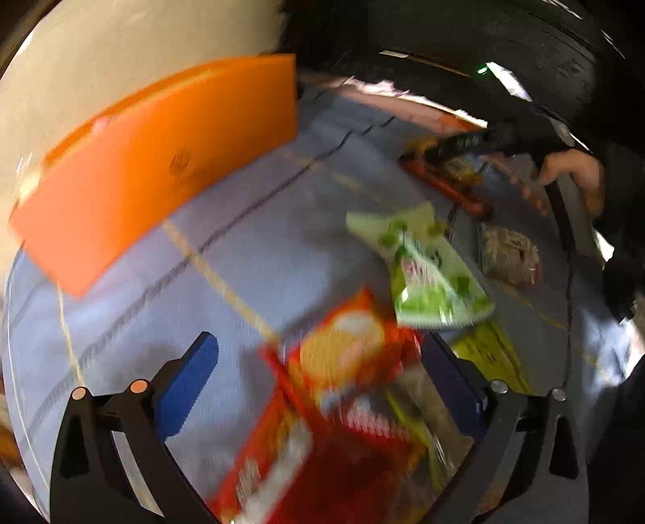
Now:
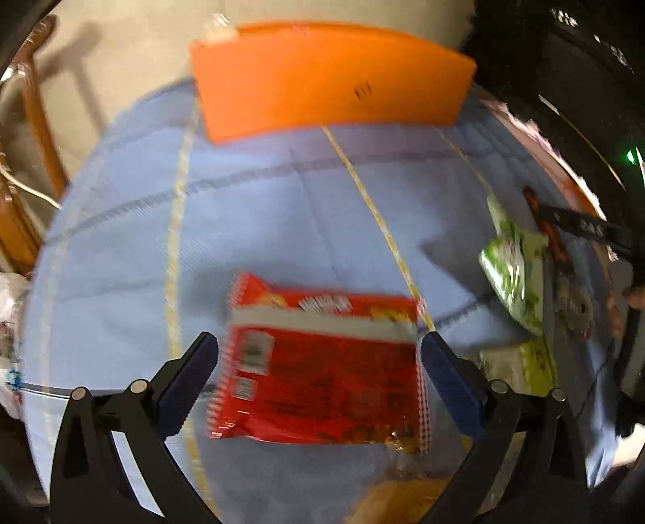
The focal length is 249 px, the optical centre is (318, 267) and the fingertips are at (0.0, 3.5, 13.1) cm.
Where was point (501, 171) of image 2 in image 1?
[365, 153]
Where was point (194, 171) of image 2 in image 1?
[77, 338]
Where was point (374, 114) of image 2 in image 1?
[208, 175]
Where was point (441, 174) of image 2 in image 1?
[297, 204]
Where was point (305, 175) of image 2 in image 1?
[158, 298]
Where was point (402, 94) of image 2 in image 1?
[224, 136]
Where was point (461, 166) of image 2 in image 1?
[317, 179]
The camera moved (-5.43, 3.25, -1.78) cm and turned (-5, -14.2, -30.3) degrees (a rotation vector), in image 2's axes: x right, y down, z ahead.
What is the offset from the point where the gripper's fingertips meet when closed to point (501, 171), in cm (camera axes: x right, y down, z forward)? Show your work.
Same point in image 1: (365, 153)
Lens distortion: too large to triangulate
Depth by eye ≈ 19.5 cm
Right of the camera ≈ 19.3 cm
Down from the camera ≈ -10.1 cm
Offset = (right, down, depth) − fingertips = (19.3, -10.1, 19.5) − (0.0, 3.5, 13.1) = (19.3, -13.6, 6.4) cm
Between the fingers? no
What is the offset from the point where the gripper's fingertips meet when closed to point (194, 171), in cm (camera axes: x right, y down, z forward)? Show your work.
Same point in image 1: (77, 338)
Lens distortion: too large to triangulate
Depth by eye ≈ 19.4 cm
Right of the camera ≈ -11.3 cm
Down from the camera ≈ -8.8 cm
Offset = (right, down, depth) − fingertips = (-11.3, -8.8, 19.4) − (0.0, 3.5, 13.1) = (-11.3, -12.3, 6.3) cm
Between the fingers? no
